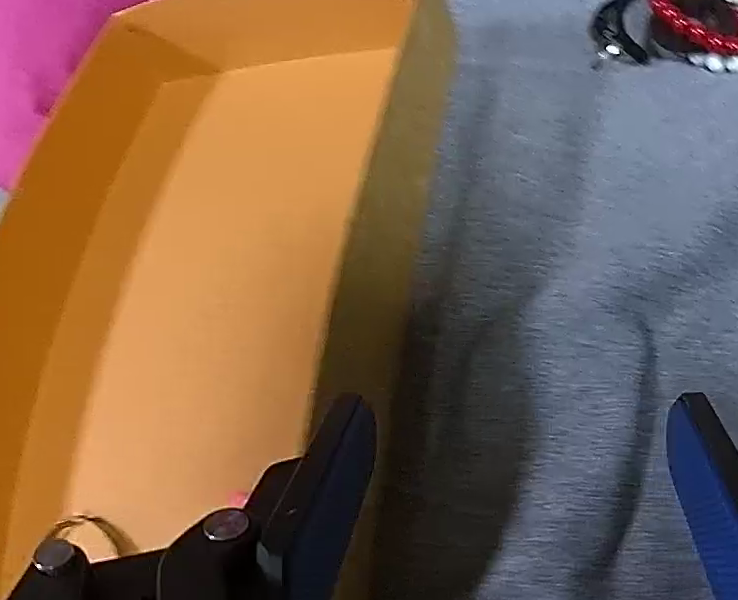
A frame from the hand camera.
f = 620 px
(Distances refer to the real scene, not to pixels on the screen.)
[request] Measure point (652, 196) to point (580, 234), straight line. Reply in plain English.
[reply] As the crow flies, point (652, 196) to point (580, 234) is 3.4 cm.
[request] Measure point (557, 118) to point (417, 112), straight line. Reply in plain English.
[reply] As the crow flies, point (557, 118) to point (417, 112) is 7.1 cm.
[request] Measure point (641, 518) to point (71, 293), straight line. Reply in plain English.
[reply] As the crow flies, point (641, 518) to point (71, 293) is 28.6 cm.
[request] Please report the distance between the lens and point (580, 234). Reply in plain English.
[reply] Point (580, 234) has a depth from the camera of 22.0 cm.
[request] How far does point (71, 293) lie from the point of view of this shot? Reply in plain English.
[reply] Along the camera's viewing axis, point (71, 293) is 30.2 cm out.
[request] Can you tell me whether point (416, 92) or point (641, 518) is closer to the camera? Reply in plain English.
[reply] Comparing point (416, 92) with point (641, 518), the nearer to the camera is point (641, 518).
